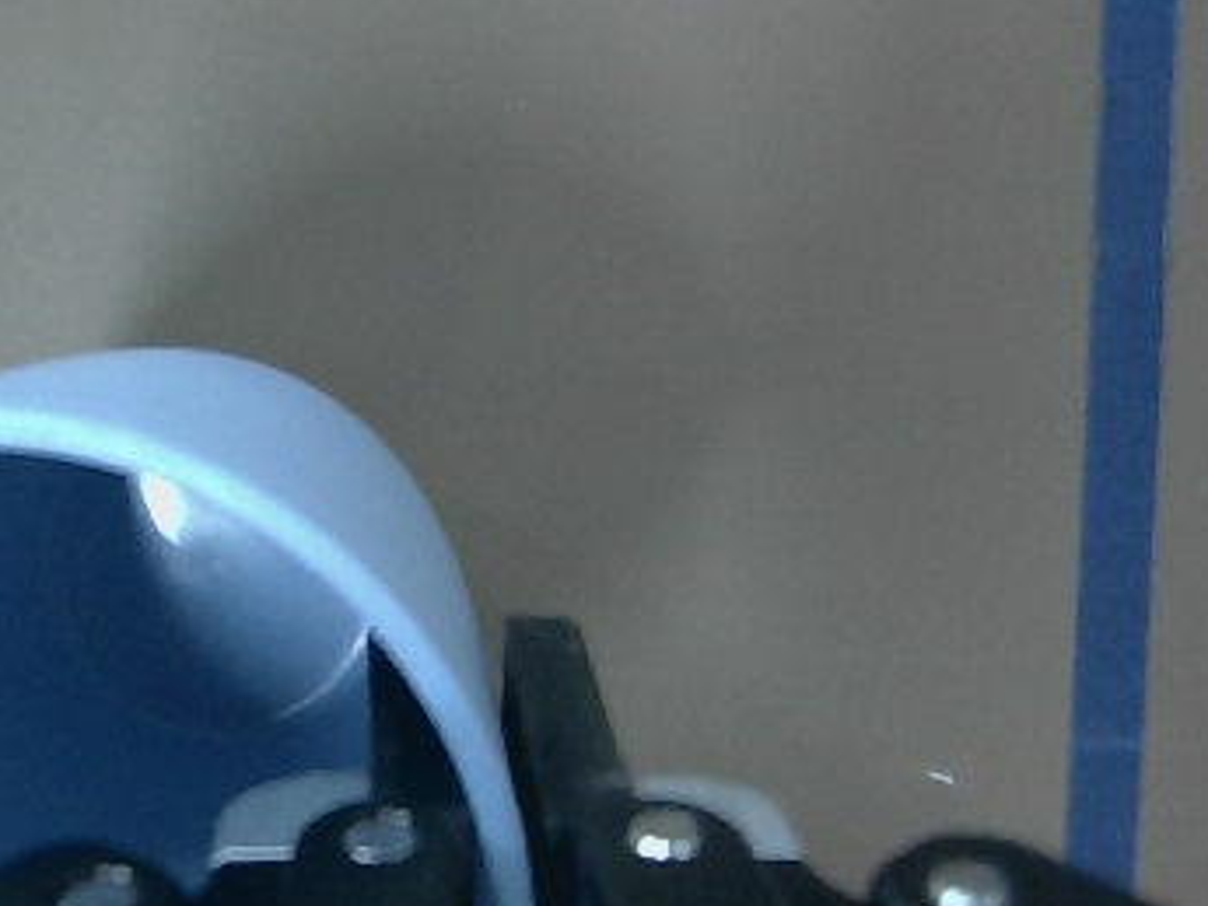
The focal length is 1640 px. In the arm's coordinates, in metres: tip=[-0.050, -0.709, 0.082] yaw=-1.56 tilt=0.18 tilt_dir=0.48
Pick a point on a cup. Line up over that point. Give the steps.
Cup: at (78, 596)
Where the gripper would land: (479, 727)
Gap right in the image: about -0.059 m
Gap up in the image: about -0.001 m
Image right, in the arm's axes = (cos(yaw), sin(yaw)) = (cos(-1.56), sin(-1.56)) = (0.011, -1.000)
Image up, in the arm's axes = (-sin(yaw), cos(yaw)) = (1.000, 0.011)
Move = gap right * image right + gap up * image up = -0.059 * (0.011, -1.000) + (-0.001) * (1.000, 0.011) = (-0.002, 0.059) m
New position = tip + move = (-0.050, -0.709) + (-0.002, 0.059) = (-0.052, -0.650) m
Length of the move = sqrt((-0.002)^2 + 0.059^2) = 0.059 m
Lined up before moving (within 0.02 m)? 0.059 >= 0.02, so no
